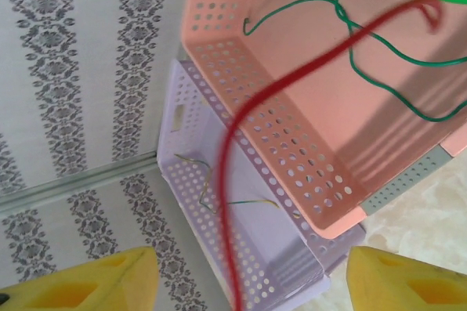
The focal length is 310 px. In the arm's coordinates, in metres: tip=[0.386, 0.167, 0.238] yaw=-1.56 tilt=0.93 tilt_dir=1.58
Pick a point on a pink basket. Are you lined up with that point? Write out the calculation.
Pink basket: at (338, 141)
Going straight down, the gripper lands at: (455, 142)
Error right in the image ~ -0.131 m
Error up in the image ~ -0.070 m
Image right, in the arm's axes = (cos(yaw), sin(yaw)) = (cos(-1.56), sin(-1.56)) = (0.011, -1.000)
Image up, in the arm's axes = (-sin(yaw), cos(yaw)) = (1.000, 0.011)
Move = error right * image right + error up * image up = -0.131 * (0.011, -1.000) + (-0.070) * (1.000, 0.011) = (-0.071, 0.130) m
Target = tip + move = (0.386, 0.167) + (-0.071, 0.130) = (0.315, 0.297) m
Distance to move = sqrt((-0.071)**2 + 0.130**2) = 0.148 m
Lined up (within 0.02 m)? 0.148 >= 0.02, so no
